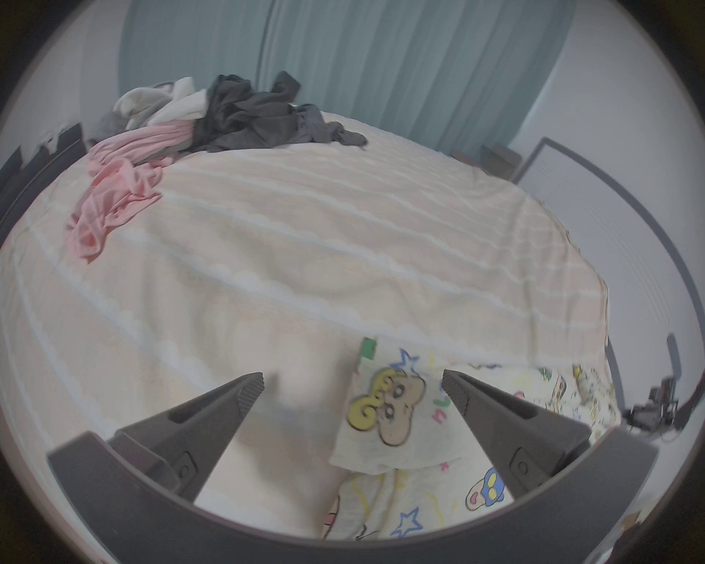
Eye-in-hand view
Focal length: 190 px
I'm checking: point column 285, row 344 further than 70 millimetres from the camera? yep
I'm checking: point column 254, row 181 further than 420 millimetres from the camera? nope
I'm checking: point column 304, row 251 further than 76 millimetres from the camera? yep
I'm checking: point column 393, row 219 further than 500 millimetres from the camera? nope
I'm checking: point column 351, row 199 further than 160 millimetres from the camera? yep
I'm checking: point column 454, row 195 further than 600 millimetres from the camera? nope
